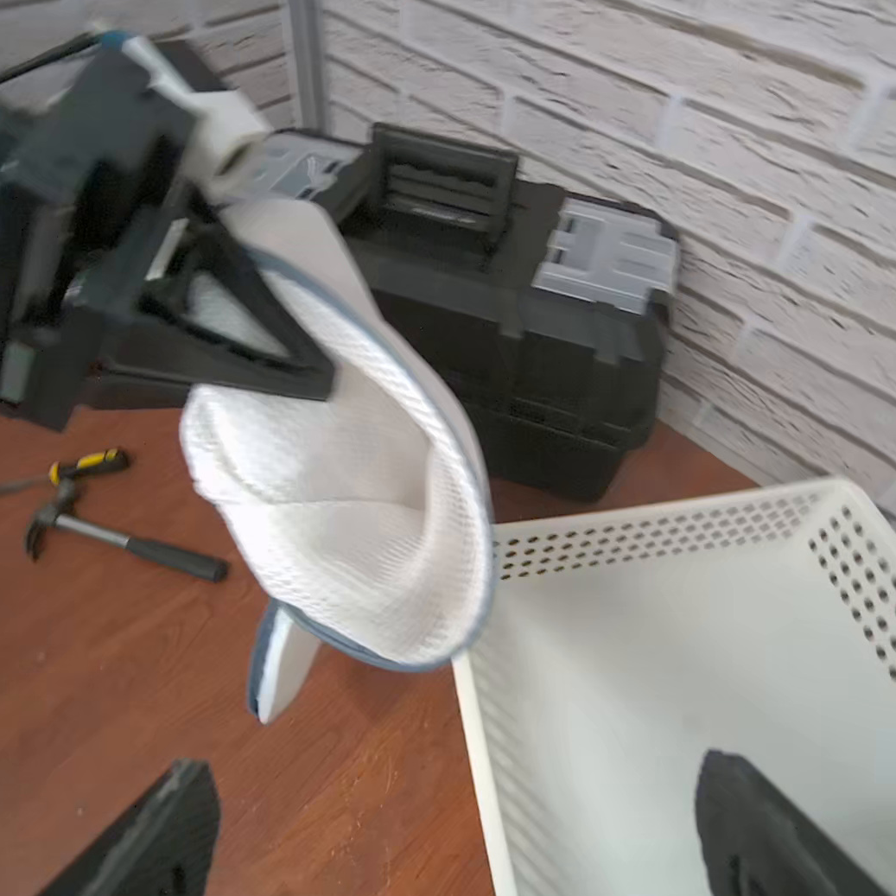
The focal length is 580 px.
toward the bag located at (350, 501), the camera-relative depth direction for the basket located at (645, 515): closer
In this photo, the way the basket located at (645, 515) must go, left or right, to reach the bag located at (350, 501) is left.
